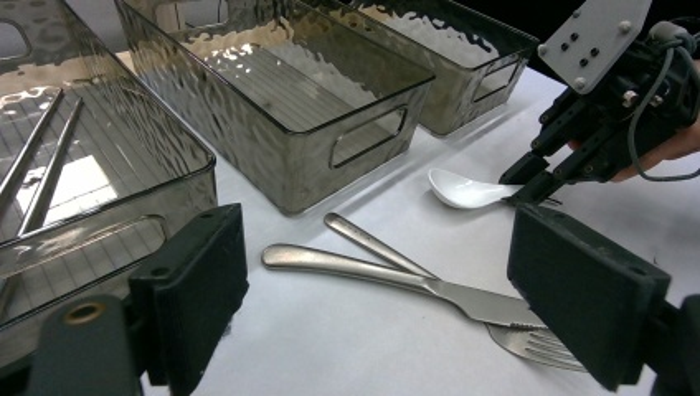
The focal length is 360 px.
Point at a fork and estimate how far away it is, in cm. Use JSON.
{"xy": [535, 345], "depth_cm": 22.2}
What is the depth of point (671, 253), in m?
0.303
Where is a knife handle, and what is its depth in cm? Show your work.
Position in the image: (284, 256)
Edges: (262, 253), (430, 282)
Span in the image = √((430 − 262)² + (282 − 253)²) = 170 px
Real span ≈ 11.3 cm
Distance = focal length × real span / span in the image = 360 × 11.3 / 170 = 23.9 cm
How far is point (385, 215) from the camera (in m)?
0.282
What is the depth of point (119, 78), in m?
0.254
